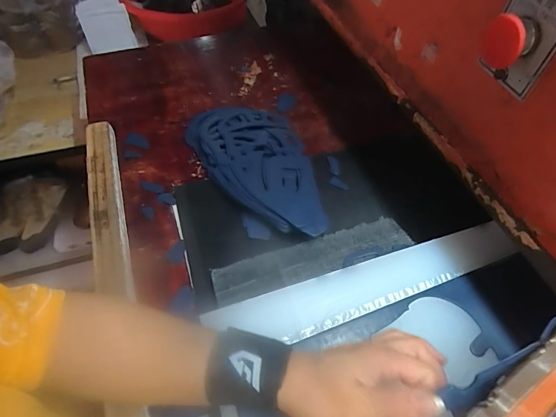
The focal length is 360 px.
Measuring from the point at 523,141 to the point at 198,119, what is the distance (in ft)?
1.418

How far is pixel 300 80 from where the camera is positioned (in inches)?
25.05

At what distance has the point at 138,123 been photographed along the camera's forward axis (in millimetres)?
564

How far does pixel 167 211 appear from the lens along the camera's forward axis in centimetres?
47.3

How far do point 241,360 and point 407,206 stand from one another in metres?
0.315

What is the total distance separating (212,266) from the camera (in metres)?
0.428

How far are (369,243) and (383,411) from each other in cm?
23.8

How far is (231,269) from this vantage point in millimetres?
421

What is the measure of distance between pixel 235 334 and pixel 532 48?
323mm

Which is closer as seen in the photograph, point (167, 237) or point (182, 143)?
point (167, 237)

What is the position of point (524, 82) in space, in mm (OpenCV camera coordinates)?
(209, -106, 304)

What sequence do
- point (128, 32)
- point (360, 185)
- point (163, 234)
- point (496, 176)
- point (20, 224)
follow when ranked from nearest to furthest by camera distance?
point (496, 176), point (163, 234), point (360, 185), point (128, 32), point (20, 224)

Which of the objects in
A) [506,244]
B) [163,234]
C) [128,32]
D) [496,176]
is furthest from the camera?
[128,32]

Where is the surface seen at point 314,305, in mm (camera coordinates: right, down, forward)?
(36, 95, 351)

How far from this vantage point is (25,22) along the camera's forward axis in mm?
964

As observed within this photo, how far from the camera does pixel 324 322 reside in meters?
0.343

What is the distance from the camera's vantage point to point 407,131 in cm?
52.5

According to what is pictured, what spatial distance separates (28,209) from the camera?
1162 millimetres

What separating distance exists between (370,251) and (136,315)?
267 mm

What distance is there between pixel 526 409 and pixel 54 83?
3.688 ft

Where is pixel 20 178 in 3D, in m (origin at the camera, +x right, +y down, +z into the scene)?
(-0.820, -0.095, 1.142)

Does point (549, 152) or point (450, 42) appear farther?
point (450, 42)

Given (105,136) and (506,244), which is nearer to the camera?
(506,244)
